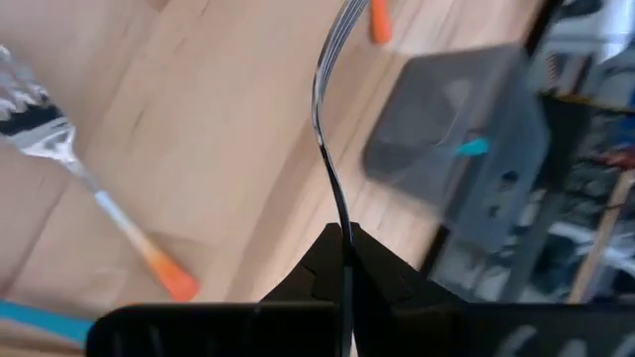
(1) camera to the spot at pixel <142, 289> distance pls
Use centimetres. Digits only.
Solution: 18.8
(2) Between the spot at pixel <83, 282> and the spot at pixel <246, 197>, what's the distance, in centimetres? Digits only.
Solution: 9.9
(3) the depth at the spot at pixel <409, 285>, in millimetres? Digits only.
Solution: 65
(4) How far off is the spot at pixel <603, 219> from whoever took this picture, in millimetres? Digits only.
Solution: 2099
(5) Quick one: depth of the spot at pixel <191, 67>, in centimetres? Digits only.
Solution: 17.3
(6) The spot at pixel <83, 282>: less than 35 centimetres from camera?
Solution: yep
